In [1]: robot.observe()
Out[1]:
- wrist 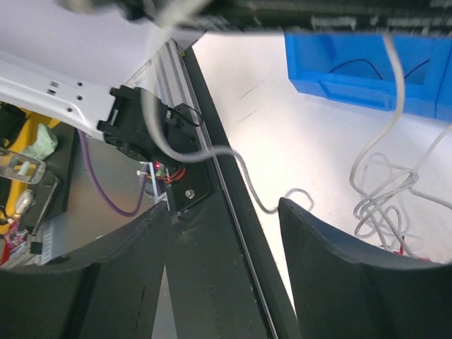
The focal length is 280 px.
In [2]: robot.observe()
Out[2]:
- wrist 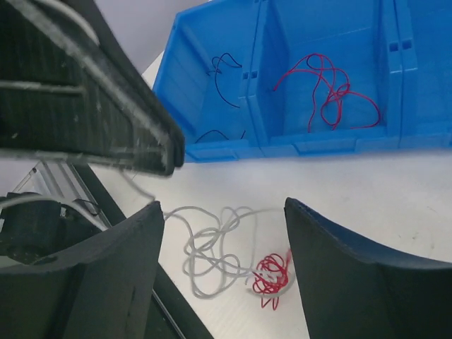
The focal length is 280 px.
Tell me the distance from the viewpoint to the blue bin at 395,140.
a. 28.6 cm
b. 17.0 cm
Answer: a
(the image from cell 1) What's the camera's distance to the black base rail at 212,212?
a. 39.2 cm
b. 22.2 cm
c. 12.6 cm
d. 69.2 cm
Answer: a
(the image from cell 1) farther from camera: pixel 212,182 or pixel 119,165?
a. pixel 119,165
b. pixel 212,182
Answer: a
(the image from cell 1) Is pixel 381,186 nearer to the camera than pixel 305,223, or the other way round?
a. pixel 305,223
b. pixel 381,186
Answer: a
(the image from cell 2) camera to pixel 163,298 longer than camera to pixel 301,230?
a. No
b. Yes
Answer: b
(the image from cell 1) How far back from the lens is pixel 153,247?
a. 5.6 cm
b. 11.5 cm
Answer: b
